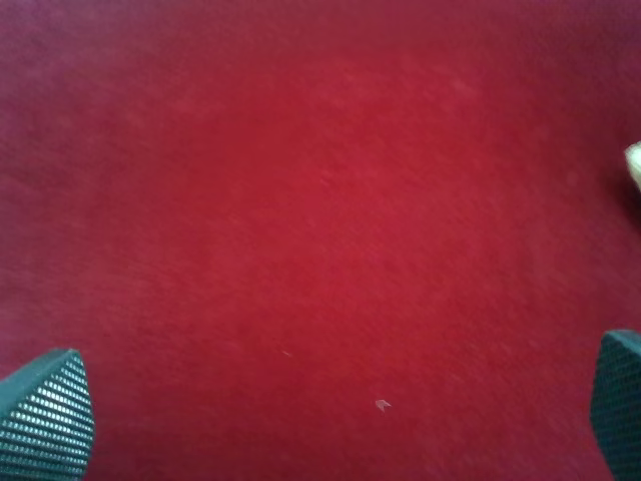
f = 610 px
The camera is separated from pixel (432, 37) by 52.1 cm.
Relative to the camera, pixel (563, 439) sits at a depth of 34.3 cm.
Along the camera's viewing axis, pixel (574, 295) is 38.9 cm out.
